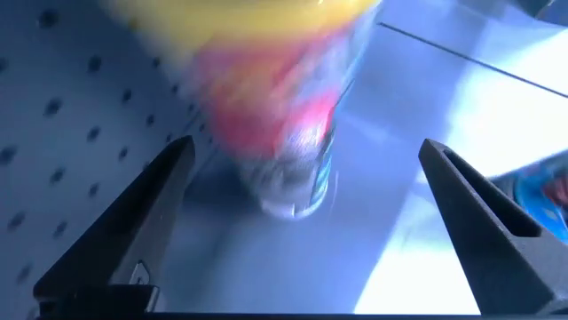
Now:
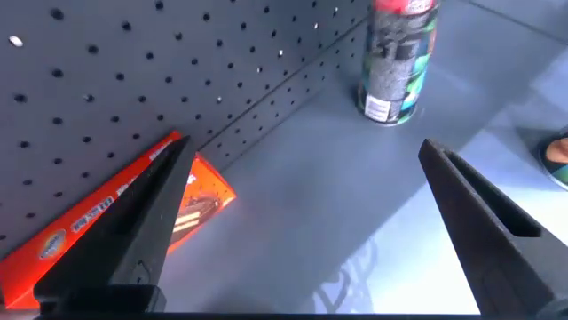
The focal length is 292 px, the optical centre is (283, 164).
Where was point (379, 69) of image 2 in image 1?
[267, 188]
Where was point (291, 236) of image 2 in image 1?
out of view
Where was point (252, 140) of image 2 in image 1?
hidden
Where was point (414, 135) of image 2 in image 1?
[333, 221]
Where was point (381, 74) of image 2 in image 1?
[271, 191]
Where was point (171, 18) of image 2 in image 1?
out of view
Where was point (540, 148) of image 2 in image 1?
hidden
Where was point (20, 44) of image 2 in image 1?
out of view
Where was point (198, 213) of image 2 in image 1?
out of view
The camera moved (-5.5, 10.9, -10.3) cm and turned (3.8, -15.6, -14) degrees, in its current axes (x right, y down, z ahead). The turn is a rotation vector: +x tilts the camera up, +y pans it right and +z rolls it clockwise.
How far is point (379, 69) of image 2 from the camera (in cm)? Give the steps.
Match in image 1: (267, 188)
Lens distortion: small
Without the rotation = (267, 188) rotated by (-3.8, 15.6, 14) degrees = (339, 213)
Disparity in y = 213 - 69 = 144 px
Pixels from centre = 213 - 164 = 49 px
Depth = (focal length * move down - pixels from centre * move ahead) / disparity = (292 * 10.9 - 49 * (-10.3)) / 144 = (3182.8 - (-504.7)) / 144 = 3687.5 / 144 = 25.6 cm
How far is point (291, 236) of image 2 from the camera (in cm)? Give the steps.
Match in image 1: out of view, so can't triangulate
Estimated depth ~ 29.1 cm
